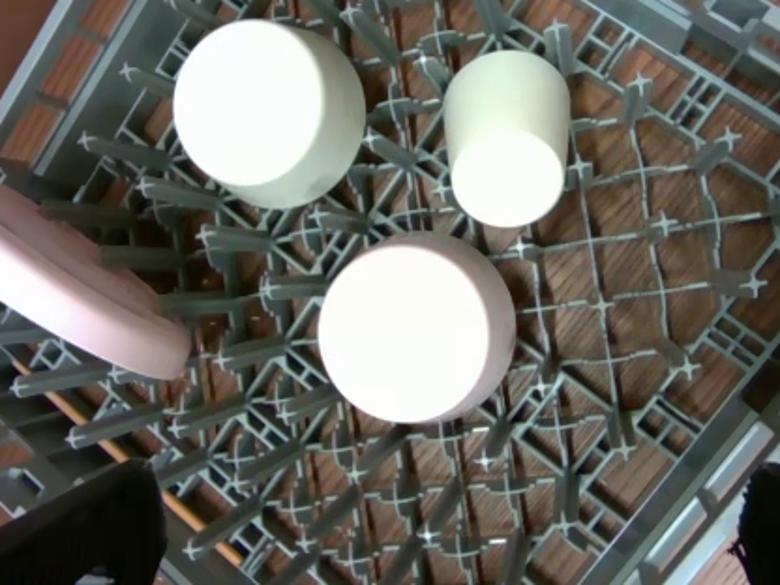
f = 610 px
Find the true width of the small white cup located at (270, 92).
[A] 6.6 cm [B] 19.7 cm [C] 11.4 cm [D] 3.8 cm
[C] 11.4 cm
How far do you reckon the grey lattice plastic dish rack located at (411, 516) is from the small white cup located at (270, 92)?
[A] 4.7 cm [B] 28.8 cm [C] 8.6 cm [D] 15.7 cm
[B] 28.8 cm
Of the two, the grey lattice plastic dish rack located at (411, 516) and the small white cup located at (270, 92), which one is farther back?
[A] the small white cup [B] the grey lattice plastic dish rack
[B] the grey lattice plastic dish rack
